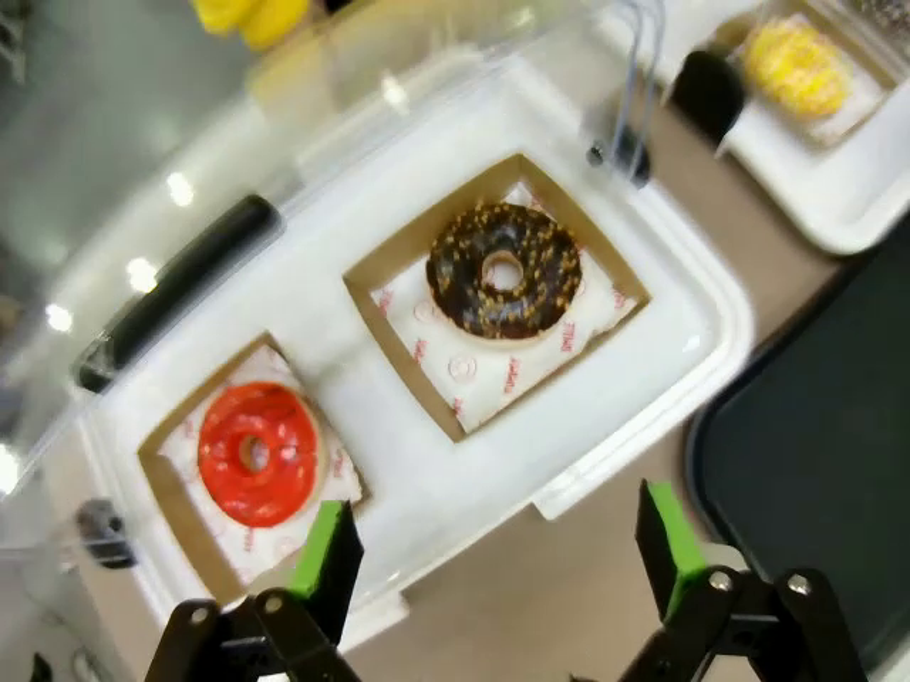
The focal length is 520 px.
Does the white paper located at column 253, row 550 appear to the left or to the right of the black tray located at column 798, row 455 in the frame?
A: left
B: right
A
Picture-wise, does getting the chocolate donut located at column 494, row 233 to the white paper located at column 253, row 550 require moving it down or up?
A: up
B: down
B
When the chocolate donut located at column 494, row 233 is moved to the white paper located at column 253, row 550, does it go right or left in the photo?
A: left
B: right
A
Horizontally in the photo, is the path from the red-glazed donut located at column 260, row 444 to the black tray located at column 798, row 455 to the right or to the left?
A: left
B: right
B
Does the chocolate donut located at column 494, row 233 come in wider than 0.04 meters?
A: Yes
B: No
A
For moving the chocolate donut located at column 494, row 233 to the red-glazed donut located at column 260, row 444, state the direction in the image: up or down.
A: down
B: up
A
